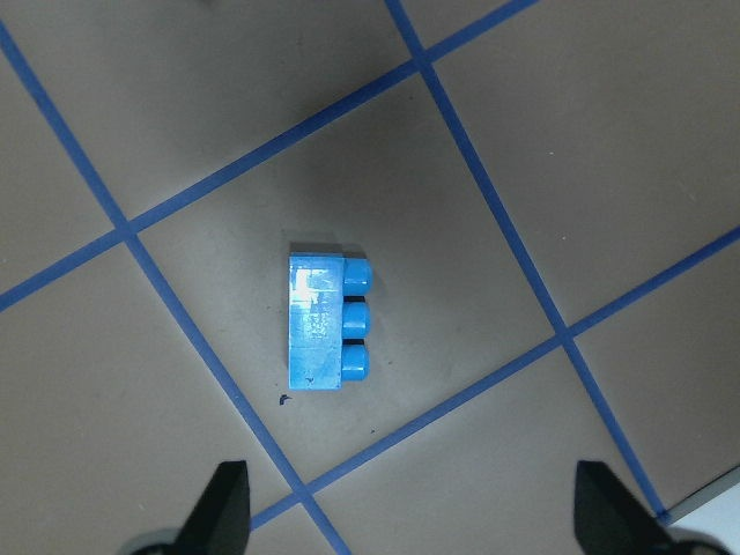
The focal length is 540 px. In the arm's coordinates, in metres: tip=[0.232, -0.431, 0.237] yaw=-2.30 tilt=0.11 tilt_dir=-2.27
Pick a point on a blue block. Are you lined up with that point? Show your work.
Blue block: pixel (325, 320)
Spot straight below the gripper: (359, 328)
Offset right in the picture ≈ -0.024 m
Offset up in the picture ≈ 0.007 m
Picture right, in the arm's axes = (cos(yaw), sin(yaw)) = (cos(-2.30), sin(-2.30)) = (-0.666, -0.746)
Picture up, in the arm's axes = (-sin(yaw), cos(yaw)) = (0.746, -0.666)
Move = offset right × picture right + offset up × picture up = -0.024 × (-0.666, -0.746) + 0.007 × (0.746, -0.666) = (0.021, 0.013) m
Target = tip + move = (0.232, -0.431) + (0.021, 0.013) = (0.253, -0.418) m
Distance to move = √(0.021² + 0.013²) = 0.025 m
Lined up (within 0.02 m)? 0.025 ≥ 0.02, so no
